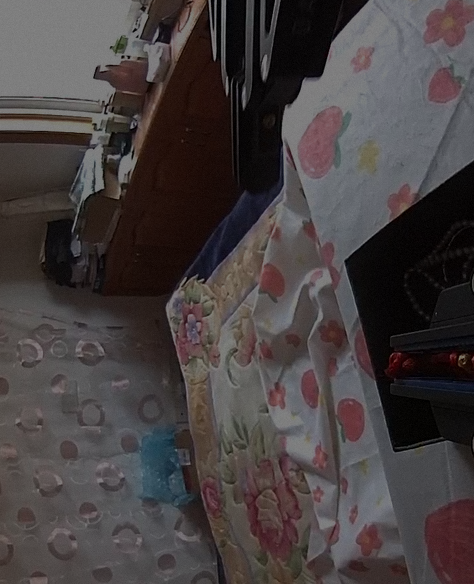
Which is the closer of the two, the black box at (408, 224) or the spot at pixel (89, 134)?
the black box at (408, 224)
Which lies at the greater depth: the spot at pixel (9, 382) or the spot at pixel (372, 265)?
the spot at pixel (9, 382)
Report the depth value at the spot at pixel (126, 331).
2.16 m
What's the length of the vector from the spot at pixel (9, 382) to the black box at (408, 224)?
2.04 m
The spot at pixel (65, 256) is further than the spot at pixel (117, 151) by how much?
0.26 m
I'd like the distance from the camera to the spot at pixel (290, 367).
0.88 m
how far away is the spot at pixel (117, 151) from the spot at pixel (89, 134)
0.22 m
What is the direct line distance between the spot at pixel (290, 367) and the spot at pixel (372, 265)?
0.65 m
